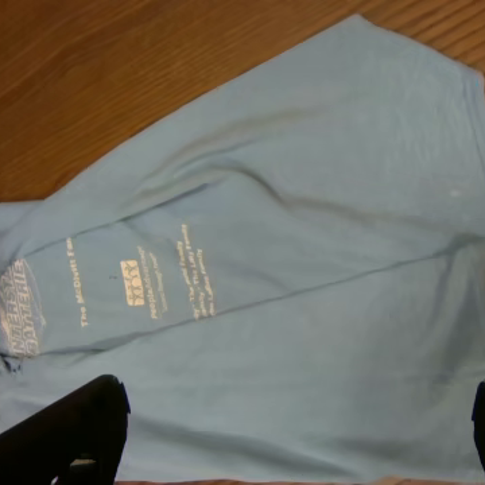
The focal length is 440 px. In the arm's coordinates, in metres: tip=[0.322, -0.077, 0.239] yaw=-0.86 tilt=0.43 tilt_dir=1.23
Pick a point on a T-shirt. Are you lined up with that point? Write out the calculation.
T-shirt: at (271, 264)
Where the gripper would land: (372, 268)
Error right in the image ≈ -0.082 m
Error up in the image ≈ 0.000 m
Image right, in the arm's axes = (cos(yaw), sin(yaw)) = (cos(-0.86), sin(-0.86)) = (0.652, -0.758)
Image up, in the arm's axes = (-sin(yaw), cos(yaw)) = (0.758, 0.652)
Move = error right × image right + error up × image up = -0.082 × (0.652, -0.758) + 0.000 × (0.758, 0.652) = (-0.053, 0.062) m
New position = tip + move = (0.322, -0.077) + (-0.053, 0.062) = (0.269, -0.015) m
Distance to move = √((-0.053)² + 0.062²) = 0.082 m
Lined up (within 0.02 m)? 0.082 ≥ 0.02, so no
